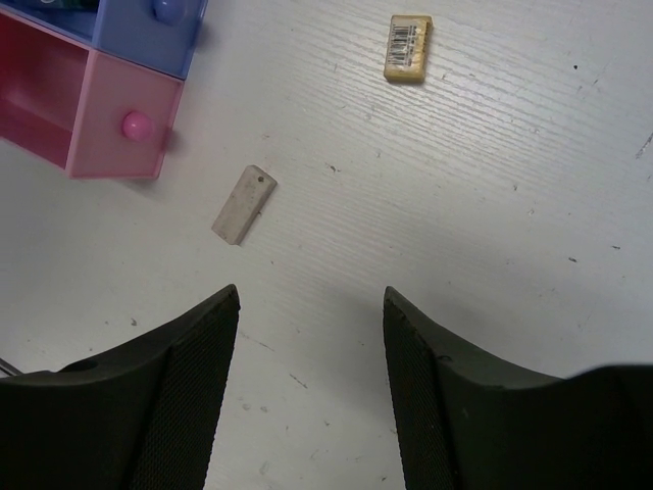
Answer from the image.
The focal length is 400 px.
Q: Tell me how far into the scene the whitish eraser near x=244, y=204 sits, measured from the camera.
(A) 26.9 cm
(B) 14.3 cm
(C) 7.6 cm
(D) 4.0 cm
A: (A)
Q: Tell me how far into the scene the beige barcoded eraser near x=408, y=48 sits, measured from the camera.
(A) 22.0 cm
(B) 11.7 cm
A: (A)
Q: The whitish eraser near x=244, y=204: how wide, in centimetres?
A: 2.3 cm
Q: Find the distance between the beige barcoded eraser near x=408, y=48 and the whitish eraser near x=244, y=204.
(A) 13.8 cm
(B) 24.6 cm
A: (A)
